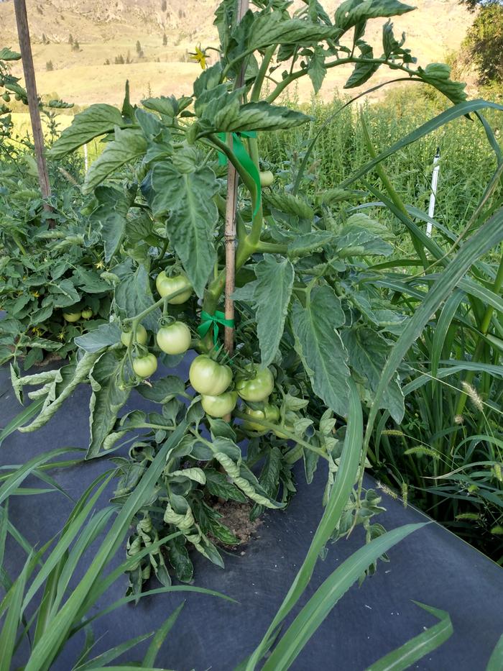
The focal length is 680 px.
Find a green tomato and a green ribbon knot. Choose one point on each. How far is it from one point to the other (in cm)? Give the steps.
Green tomato: pixel (209, 376), depth ≈ 101.2 cm
Green ribbon knot: pixel (243, 161), depth ≈ 95.7 cm
Gap across the image ≈ 30.9 cm
Depth gap = 101.2 - 95.7 = 5.5 cm
Straight-line distance = sqrt(gap across the image^2 + depth gap^2) = sqrt(30.9^2 + 5.5^2) = 31.4 cm
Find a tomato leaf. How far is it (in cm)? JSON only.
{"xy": [189, 217], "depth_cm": 81.7}
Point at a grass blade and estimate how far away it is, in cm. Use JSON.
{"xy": [325, 521], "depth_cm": 90.4}
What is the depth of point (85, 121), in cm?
87.8
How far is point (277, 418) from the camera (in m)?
1.132
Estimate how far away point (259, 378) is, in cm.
106.2
